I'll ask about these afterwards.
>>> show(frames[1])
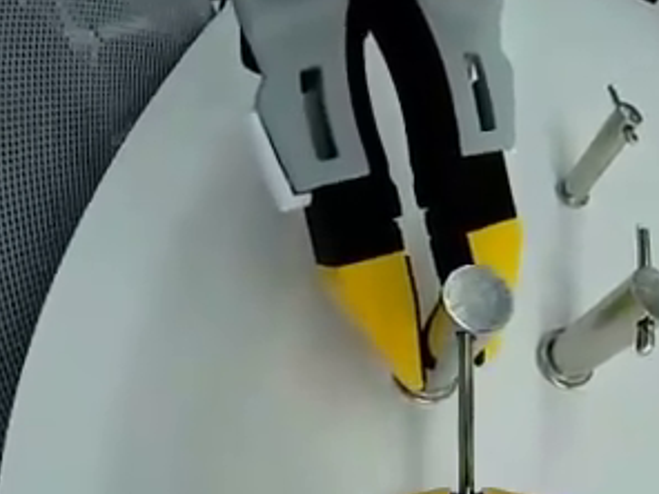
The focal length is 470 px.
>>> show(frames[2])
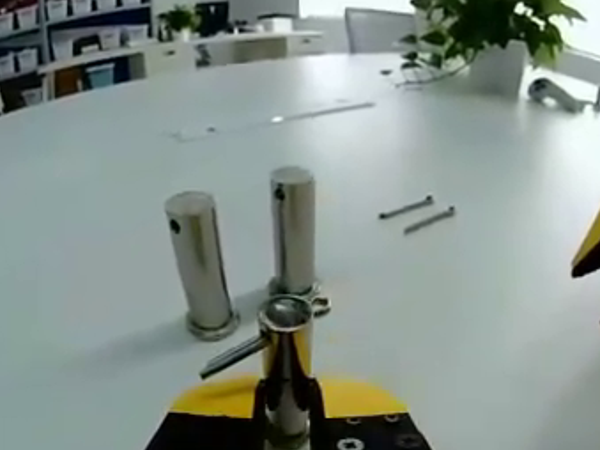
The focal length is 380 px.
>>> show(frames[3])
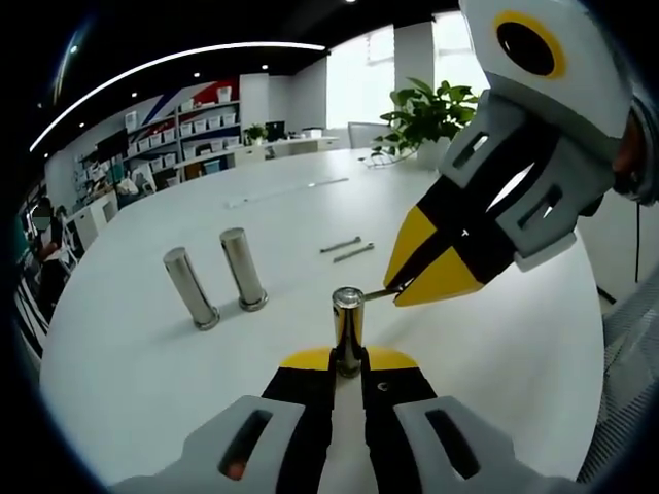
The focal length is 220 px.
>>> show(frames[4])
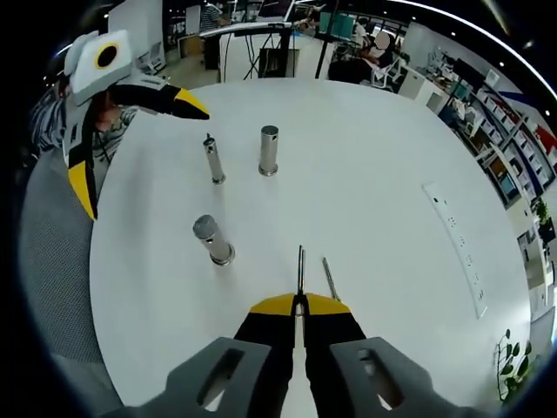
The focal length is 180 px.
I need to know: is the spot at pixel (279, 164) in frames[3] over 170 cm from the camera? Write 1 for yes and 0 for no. 0
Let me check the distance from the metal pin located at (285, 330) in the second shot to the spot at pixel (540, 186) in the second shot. 32.5 cm
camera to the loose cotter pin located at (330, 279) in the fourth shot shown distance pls 18.1 cm
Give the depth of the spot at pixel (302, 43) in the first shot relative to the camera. 11.0 cm
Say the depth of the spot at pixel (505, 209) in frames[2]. 26.6 cm
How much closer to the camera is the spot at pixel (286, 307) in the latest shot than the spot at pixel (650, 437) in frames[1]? 6.2 cm
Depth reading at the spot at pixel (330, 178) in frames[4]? 25.2 cm
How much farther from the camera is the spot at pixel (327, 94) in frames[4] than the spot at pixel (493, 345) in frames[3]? 28.3 cm
